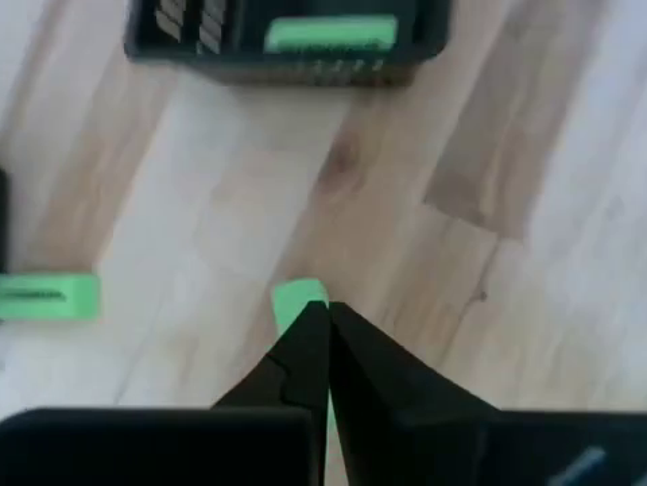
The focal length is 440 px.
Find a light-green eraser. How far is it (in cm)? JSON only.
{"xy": [35, 296], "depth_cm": 21.5}
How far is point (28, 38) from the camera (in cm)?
24.5
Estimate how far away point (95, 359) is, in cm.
20.9
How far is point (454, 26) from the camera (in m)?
0.17
